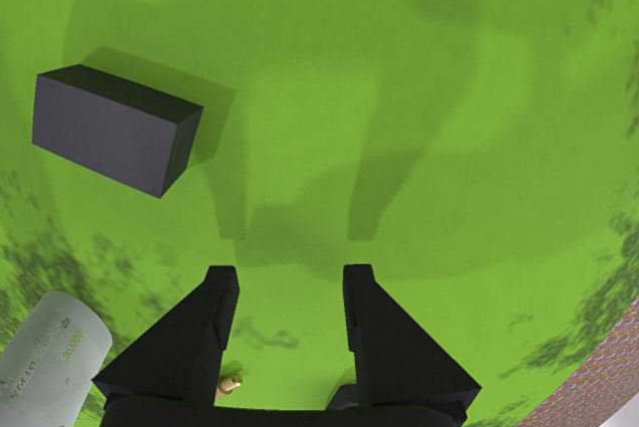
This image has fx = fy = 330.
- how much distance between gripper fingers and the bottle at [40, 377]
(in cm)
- 13.8 centimetres
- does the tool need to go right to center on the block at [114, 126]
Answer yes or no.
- No
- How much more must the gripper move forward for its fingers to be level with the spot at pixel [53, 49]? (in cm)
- 1.5 centimetres
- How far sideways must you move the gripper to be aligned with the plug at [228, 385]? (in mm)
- 41 millimetres left
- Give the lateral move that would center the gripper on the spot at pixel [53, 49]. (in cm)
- 9.3 centimetres left
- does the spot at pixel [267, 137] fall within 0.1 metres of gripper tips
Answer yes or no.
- Yes
